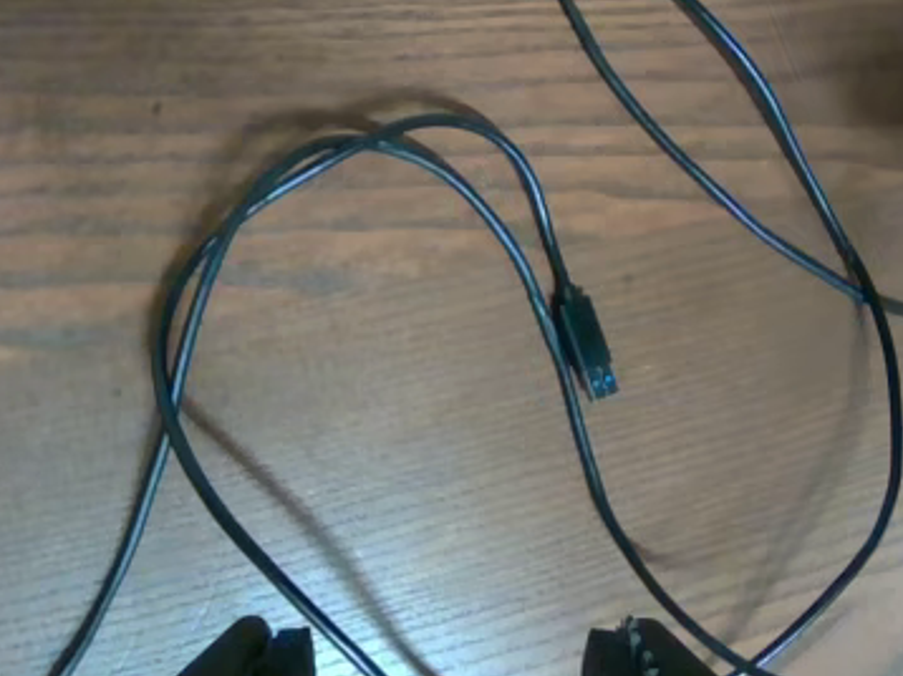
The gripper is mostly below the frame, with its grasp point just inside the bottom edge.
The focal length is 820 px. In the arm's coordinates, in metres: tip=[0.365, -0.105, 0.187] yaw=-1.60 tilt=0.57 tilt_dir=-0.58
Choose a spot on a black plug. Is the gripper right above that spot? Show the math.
Black plug: at (576, 311)
Spot straight below the gripper: (262, 486)
Error right in the image ≈ 0.115 m
Error up in the image ≈ 0.063 m
Image right, in the arm's axes = (cos(yaw), sin(yaw)) = (cos(-1.60), sin(-1.60)) = (-0.029, -1.000)
Image up, in the arm's axes = (-sin(yaw), cos(yaw)) = (1.000, -0.029)
Move = error right · image right + error up · image up = 0.115 · (-0.029, -1.000) + 0.063 · (1.000, -0.029) = (0.060, -0.117) m
New position = tip + move = (0.365, -0.105) + (0.060, -0.117) = (0.425, -0.222) m
Distance to move = √(0.060² + (-0.117)²) = 0.131 m
Lined up (within 0.02 m)? 0.131 ≥ 0.02, so no
